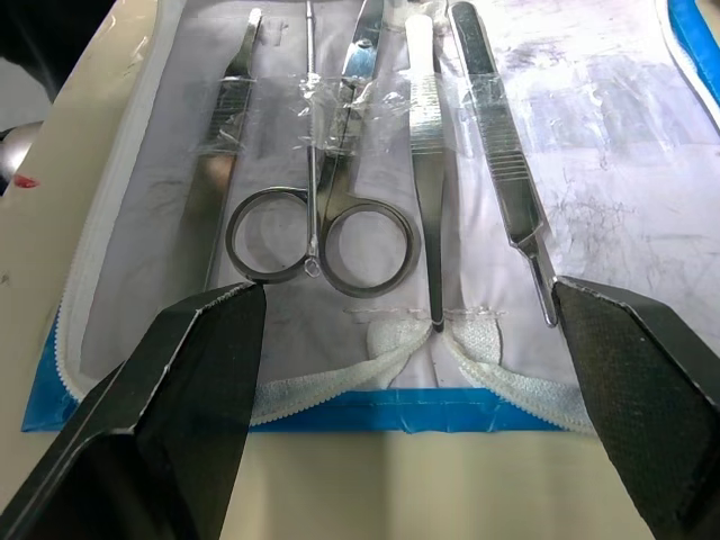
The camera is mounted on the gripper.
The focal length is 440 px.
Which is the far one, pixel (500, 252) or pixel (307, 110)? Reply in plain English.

Pixel (307, 110) is farther.

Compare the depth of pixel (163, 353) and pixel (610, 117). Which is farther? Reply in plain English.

It would be pixel (610, 117).

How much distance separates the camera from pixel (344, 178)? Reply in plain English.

12.3 centimeters from the camera.

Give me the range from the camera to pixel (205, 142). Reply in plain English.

13.2 centimeters, roughly.

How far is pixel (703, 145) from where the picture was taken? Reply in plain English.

I'd estimate 12.4 centimeters.

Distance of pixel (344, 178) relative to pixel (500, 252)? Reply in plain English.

I'd say 4.7 centimeters.

